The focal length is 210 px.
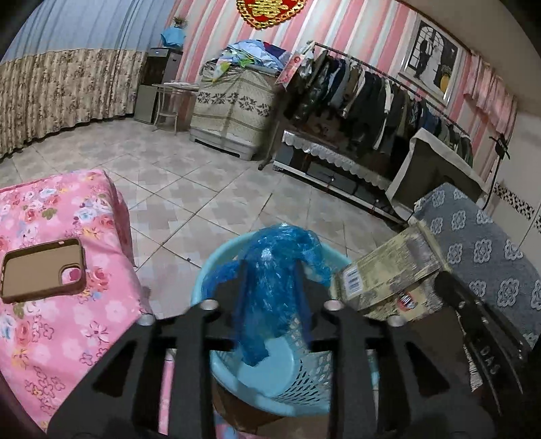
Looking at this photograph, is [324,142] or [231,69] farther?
[324,142]

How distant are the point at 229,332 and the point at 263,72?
194.5cm

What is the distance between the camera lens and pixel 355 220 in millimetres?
1696

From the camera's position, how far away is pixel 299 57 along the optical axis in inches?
54.83

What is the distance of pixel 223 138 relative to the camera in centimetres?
188.9

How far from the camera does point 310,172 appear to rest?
77.29 inches

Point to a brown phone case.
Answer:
(42, 269)

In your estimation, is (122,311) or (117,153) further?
(117,153)

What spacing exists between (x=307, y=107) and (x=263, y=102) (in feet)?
1.325

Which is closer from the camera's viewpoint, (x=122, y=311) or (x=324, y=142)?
(x=122, y=311)

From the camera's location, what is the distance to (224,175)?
5.099 ft

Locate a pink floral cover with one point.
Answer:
[68,303]

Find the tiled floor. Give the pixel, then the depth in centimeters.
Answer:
[189, 202], 112.7 centimeters

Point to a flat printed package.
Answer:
(388,269)

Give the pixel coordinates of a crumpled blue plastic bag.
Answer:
(277, 269)

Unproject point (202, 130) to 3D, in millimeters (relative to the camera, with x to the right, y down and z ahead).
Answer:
(-673, -848, 1888)

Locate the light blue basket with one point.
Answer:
(304, 381)

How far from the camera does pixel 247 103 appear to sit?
1.689 metres

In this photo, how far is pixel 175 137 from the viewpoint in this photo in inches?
76.54

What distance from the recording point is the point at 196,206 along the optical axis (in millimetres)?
1128

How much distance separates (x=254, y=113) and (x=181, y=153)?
740 millimetres

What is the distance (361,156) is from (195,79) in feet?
6.914

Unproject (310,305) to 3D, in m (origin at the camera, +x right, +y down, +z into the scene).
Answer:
(0.017, 0.038, 0.082)
